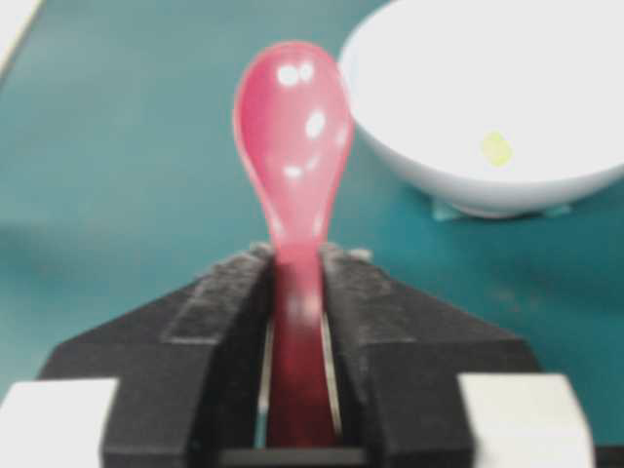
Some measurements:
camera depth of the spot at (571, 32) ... 13.2 inches
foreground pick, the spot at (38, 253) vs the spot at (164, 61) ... the spot at (38, 253)
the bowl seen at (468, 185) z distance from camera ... 10.2 inches
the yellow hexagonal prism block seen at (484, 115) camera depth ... not in this picture
